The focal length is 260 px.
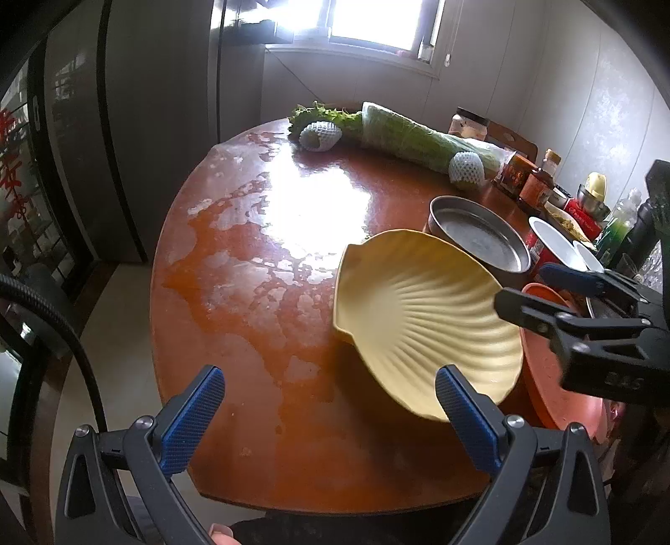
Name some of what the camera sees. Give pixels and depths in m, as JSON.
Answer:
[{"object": "yellow shell plate", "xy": [423, 315], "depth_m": 0.179}]

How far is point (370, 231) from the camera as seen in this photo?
9.64 inches

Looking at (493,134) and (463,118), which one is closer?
(463,118)

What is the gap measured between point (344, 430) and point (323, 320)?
7.2 centimetres

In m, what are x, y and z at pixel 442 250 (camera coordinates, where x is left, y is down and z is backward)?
(-0.094, -0.037, -0.204)

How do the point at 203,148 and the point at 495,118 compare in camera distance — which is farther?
the point at 495,118

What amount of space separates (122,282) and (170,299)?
1.293 meters

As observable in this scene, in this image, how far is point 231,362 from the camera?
0.457 feet

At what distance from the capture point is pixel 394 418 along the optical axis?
0.435 ft

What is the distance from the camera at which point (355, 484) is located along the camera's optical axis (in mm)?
105

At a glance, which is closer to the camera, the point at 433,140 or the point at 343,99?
the point at 433,140

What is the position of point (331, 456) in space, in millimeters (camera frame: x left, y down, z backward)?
(1, 85, -114)

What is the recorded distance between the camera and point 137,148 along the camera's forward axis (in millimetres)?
629

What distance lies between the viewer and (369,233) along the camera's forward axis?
0.242 m

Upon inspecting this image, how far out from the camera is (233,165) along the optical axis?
1.013 feet

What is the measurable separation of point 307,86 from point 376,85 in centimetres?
36.1

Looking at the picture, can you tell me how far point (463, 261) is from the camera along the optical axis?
0.653 ft

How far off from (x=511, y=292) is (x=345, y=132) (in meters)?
0.392
